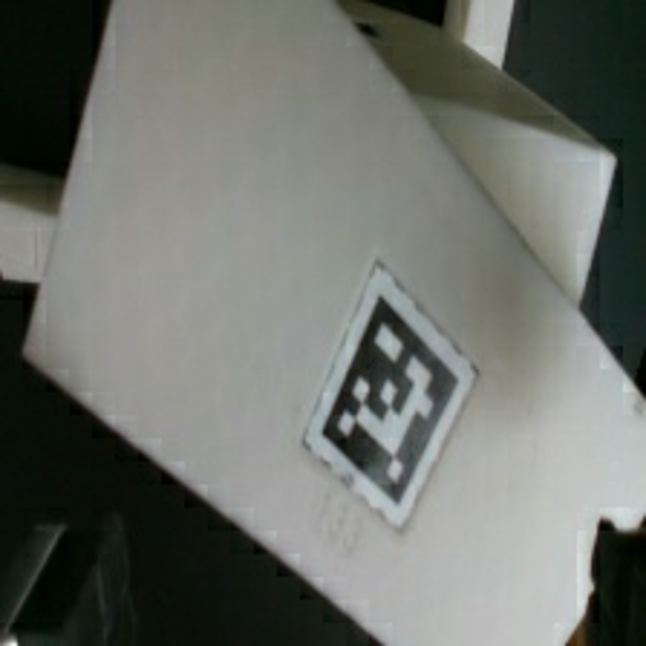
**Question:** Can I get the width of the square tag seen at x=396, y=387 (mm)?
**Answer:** Approximately 24 mm.

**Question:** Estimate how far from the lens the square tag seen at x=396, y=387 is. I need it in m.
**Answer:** Approximately 0.087 m.

